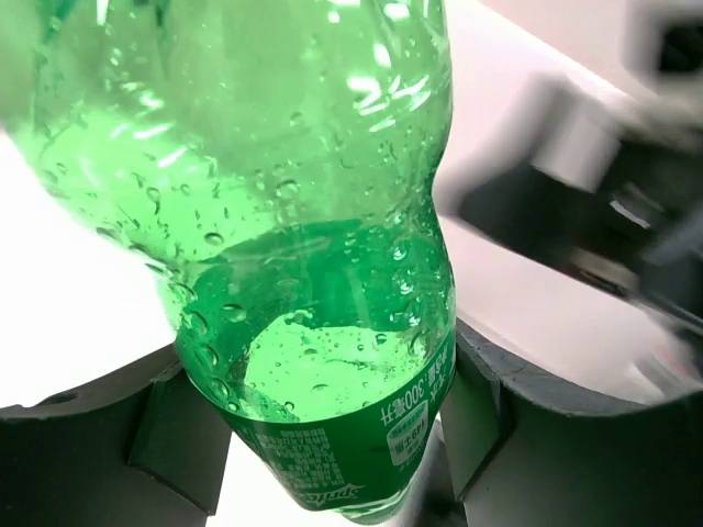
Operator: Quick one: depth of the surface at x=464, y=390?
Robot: about 10.2 centimeters
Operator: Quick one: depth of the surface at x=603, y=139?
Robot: about 24.1 centimeters
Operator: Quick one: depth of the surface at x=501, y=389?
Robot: about 7.8 centimeters
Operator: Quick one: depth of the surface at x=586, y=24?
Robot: about 57.8 centimeters
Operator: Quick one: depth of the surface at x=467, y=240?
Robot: about 71.3 centimeters
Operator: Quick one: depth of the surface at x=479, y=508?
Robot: about 9.0 centimeters
